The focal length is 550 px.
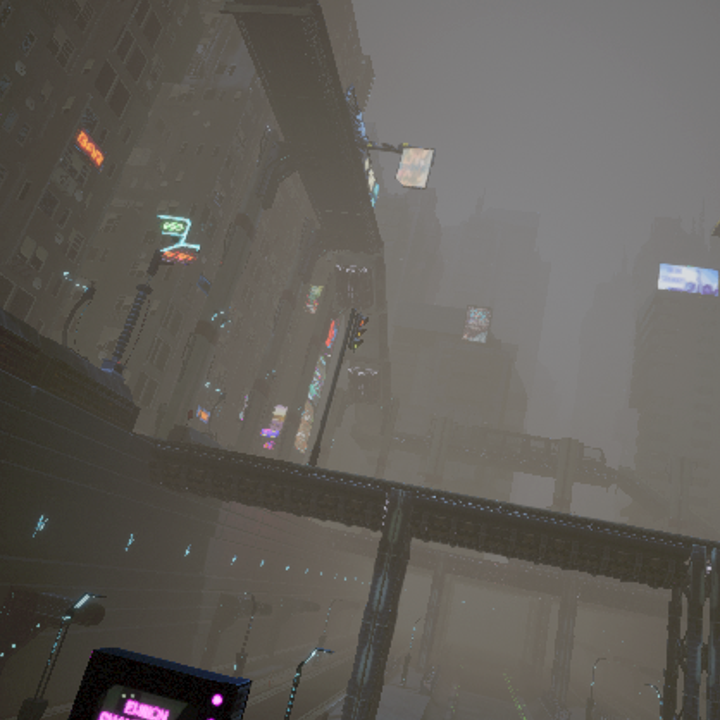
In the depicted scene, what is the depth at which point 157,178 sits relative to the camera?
5389 centimetres

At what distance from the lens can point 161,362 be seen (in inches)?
1766

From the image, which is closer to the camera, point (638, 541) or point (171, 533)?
point (638, 541)

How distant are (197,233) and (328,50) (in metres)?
17.1

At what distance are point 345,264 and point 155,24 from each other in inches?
999

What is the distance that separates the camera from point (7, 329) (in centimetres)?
2078

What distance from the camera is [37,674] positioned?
906 inches

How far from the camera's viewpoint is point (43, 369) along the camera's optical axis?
22.2m

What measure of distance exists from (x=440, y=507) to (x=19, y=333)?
693 inches

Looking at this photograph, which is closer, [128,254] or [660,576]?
[660,576]

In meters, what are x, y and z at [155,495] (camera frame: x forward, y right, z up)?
(28.99, -10.29, -7.08)

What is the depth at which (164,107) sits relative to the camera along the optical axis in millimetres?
53551

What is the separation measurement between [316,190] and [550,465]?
45178 mm

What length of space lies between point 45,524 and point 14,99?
21874mm

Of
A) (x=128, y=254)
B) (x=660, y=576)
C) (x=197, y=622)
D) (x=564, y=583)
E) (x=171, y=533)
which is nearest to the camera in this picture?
(x=660, y=576)

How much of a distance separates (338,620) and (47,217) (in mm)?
57409

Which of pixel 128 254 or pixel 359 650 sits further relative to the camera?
pixel 128 254

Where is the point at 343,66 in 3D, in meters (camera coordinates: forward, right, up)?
(77.02, -1.57, 37.99)

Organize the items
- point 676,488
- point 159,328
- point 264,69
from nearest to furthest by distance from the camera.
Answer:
point 264,69
point 159,328
point 676,488

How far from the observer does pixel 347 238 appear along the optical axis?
2149 inches

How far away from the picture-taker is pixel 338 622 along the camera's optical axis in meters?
70.2

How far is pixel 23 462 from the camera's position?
21230mm

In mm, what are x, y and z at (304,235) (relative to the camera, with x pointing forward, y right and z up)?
(54768, -4980, 11562)
